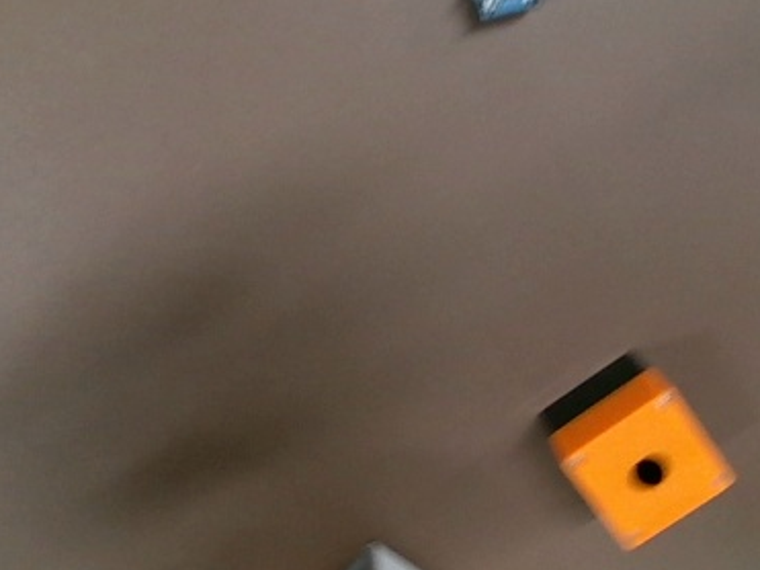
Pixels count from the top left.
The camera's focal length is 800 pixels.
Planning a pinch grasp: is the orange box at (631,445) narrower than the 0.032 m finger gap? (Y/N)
N
